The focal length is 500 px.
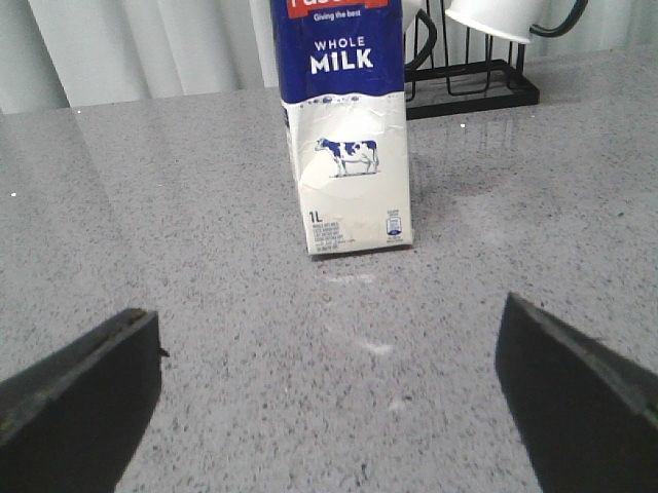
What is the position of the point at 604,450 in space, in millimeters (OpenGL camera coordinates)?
(38, -32, -71)

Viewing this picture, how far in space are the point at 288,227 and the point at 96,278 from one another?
146 mm

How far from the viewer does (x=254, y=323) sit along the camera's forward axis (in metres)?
0.312

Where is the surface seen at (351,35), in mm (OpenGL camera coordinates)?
(12, 104, -280)

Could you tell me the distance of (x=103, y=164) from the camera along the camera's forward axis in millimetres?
554

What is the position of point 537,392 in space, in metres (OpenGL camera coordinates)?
(0.036, -0.029, -0.088)

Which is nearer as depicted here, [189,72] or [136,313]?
[136,313]

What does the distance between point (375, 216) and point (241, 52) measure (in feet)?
1.496

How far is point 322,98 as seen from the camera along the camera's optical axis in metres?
0.297

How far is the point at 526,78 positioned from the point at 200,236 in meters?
0.409

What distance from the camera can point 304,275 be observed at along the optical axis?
13.61 inches

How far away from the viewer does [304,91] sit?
294 mm

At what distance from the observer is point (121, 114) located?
2.268ft

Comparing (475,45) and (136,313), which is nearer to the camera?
(136,313)

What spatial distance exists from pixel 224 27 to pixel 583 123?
46.1 centimetres

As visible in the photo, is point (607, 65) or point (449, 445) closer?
point (449, 445)

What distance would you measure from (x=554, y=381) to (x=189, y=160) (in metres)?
0.496

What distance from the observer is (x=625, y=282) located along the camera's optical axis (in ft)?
0.992

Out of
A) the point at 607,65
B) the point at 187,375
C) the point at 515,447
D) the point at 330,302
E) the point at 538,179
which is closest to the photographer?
the point at 515,447

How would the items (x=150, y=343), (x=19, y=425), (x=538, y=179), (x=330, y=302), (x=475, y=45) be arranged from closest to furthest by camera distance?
(x=19, y=425), (x=150, y=343), (x=330, y=302), (x=538, y=179), (x=475, y=45)

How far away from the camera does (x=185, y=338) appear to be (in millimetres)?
308

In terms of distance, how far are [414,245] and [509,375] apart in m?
0.263

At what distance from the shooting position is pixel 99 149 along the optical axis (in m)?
0.593
